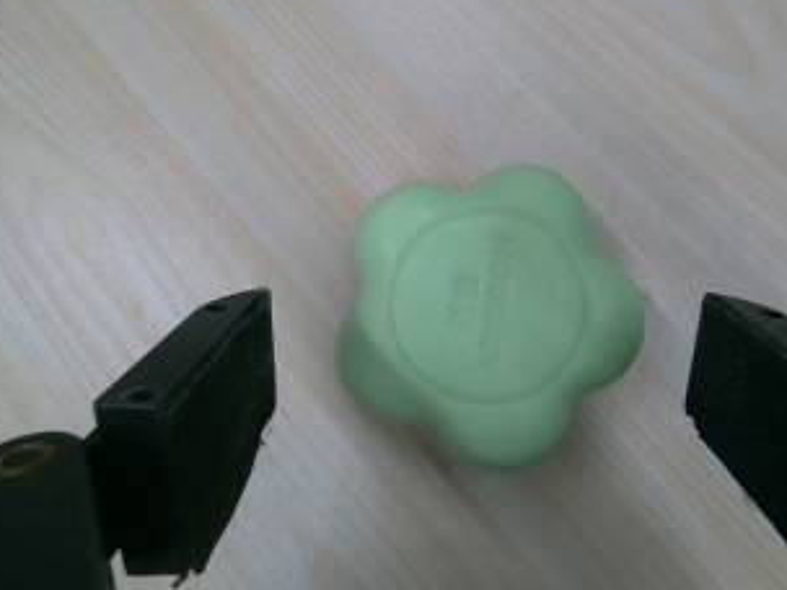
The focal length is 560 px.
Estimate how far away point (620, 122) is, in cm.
15.3
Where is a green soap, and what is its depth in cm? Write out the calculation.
Position in the image: (493, 324)
Edges: (379, 413), (582, 202)
Size in pixels = √((582 - 379)² + (413 - 202)²) = 293 px
True size ≈ 6.1 cm
Distance = focal length · true size / size in pixels = 560 · 6.1 / 293 = 11.7 cm
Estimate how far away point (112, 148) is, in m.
0.154
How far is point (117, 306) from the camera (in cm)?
14.8
